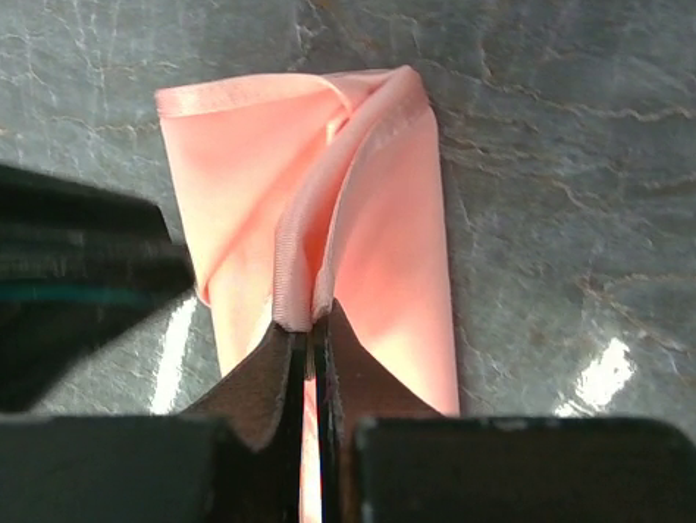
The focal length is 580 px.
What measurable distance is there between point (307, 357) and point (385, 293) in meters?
0.06

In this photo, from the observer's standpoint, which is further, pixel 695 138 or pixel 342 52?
pixel 342 52

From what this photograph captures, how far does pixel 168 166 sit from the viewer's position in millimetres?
214

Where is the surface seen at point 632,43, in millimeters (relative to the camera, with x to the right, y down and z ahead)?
(66, -51, 133)

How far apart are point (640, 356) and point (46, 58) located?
0.792 ft

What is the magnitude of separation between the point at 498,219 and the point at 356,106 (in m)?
0.05

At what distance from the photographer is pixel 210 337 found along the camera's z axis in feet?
0.76

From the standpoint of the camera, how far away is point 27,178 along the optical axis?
0.10 m

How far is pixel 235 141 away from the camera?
0.18 m

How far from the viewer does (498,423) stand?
3.5cm

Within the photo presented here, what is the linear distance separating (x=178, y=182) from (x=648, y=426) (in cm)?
18.1

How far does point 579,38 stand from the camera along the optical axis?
0.14m

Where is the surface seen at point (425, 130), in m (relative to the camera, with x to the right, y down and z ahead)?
(0.021, -0.036, 0.158)

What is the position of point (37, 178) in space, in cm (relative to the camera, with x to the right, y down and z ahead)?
(-5.7, -1.5, 10.1)

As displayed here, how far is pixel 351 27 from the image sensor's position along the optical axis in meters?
0.16

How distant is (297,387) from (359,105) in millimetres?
92

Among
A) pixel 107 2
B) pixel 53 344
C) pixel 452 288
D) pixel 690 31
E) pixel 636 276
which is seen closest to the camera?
pixel 53 344

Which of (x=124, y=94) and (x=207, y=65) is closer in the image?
(x=207, y=65)

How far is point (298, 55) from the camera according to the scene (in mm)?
174

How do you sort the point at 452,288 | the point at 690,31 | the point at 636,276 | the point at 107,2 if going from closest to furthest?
1. the point at 690,31
2. the point at 636,276
3. the point at 452,288
4. the point at 107,2

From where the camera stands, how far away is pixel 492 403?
0.592ft

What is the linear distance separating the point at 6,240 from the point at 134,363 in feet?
0.57
